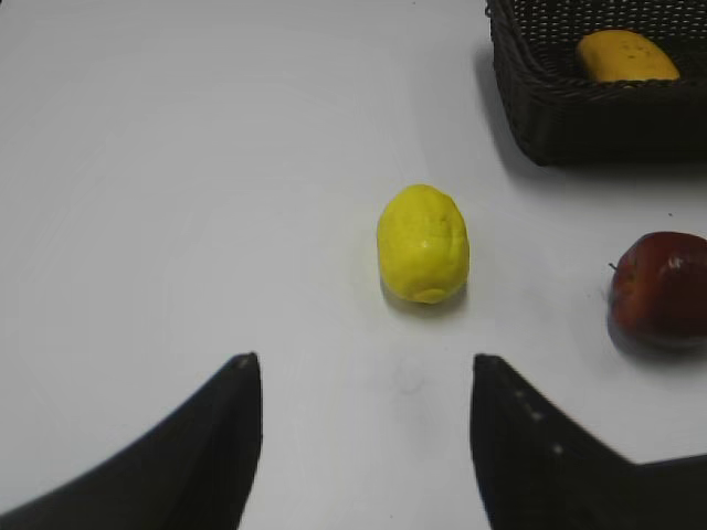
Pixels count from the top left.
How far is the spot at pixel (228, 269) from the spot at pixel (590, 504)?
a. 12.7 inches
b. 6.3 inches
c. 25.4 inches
a

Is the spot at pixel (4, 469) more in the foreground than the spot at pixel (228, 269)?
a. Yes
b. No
a

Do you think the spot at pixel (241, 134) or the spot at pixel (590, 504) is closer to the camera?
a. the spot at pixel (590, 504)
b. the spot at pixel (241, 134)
a

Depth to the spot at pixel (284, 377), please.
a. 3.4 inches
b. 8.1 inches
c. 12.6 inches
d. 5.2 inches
c

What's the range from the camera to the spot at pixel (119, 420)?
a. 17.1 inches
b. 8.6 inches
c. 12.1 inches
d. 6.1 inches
c

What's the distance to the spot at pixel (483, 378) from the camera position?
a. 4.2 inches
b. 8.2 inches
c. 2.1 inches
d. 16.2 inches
a

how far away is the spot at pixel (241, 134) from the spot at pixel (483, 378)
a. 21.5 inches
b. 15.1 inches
b

